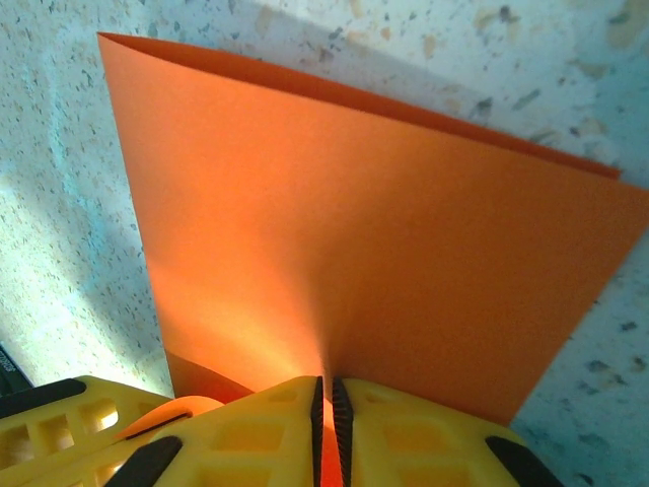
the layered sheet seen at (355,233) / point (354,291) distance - 0.5 in.
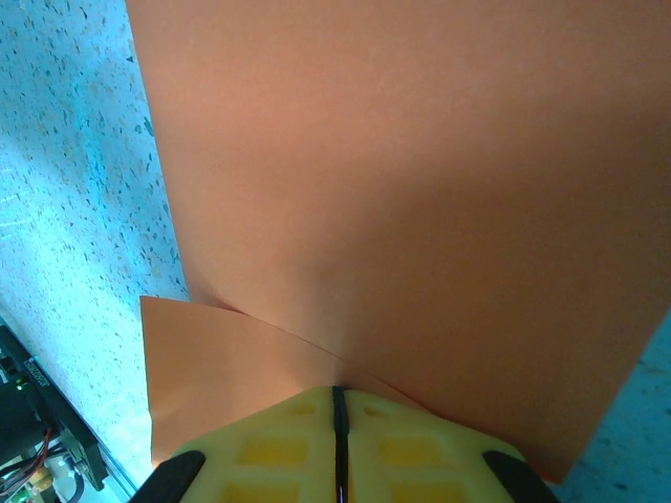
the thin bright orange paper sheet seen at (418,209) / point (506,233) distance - 0.5 in.
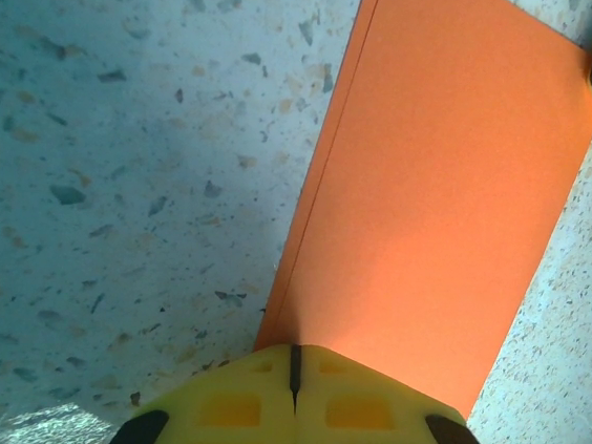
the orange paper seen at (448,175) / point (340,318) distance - 1.7 in.
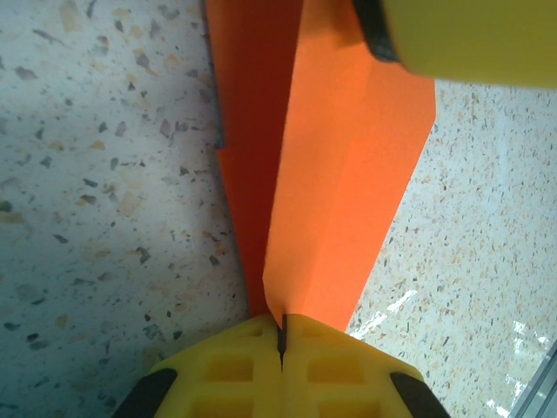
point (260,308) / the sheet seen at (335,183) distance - 1.6 in.
